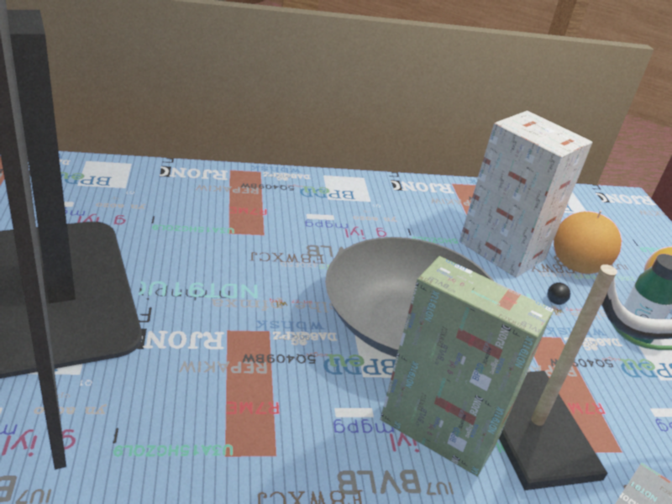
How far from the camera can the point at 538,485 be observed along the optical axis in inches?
22.97

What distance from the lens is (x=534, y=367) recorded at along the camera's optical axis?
0.71 m

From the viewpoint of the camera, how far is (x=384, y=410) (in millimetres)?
617

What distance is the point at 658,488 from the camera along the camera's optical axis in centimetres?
58.1

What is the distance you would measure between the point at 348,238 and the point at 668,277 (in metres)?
0.36

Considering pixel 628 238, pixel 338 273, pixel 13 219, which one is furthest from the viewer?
pixel 628 238

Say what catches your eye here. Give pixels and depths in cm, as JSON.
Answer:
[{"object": "box", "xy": [462, 362], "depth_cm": 54.2}, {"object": "ball", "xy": [559, 293], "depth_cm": 78.6}]

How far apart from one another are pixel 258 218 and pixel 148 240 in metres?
0.14

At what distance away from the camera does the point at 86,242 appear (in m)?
0.76

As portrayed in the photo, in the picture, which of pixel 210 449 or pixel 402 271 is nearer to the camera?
pixel 210 449

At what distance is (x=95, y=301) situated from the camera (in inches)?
27.05

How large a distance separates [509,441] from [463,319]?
15.7cm

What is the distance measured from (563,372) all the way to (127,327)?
40.6cm

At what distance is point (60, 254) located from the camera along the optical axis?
2.123 feet

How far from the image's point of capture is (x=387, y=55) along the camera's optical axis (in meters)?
1.03

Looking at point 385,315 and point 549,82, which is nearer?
point 385,315

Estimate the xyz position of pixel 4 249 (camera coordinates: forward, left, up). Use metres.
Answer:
(0.732, 0.355, 0.003)

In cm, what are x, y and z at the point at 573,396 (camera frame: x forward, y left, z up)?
(68.6, -23.8, -14.5)
